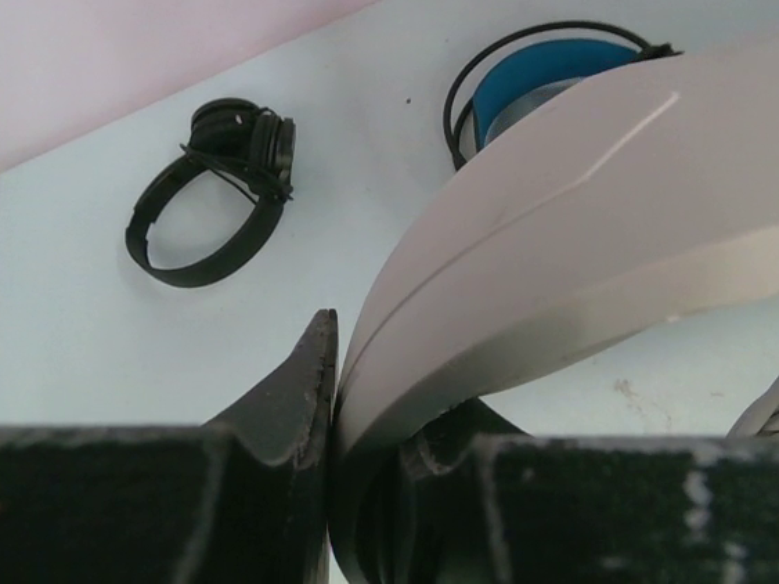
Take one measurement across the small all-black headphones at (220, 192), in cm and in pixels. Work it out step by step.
Real span ~ 16.5 cm
Edges: (162, 281), (273, 112)
Span in pixels = sqrt((273 - 162)**2 + (281 - 112)**2) = 202 px
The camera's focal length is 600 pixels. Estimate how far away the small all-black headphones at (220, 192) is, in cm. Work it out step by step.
Depth = focal length * real span / span in pixels = 600 * 16.5 / 202 = 49.0 cm
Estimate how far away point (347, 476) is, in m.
0.084
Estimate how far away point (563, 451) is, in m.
0.034
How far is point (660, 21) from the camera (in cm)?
50.3
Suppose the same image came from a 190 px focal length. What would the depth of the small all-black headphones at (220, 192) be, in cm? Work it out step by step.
Depth = focal length * real span / span in pixels = 190 * 16.5 / 202 = 15.5 cm
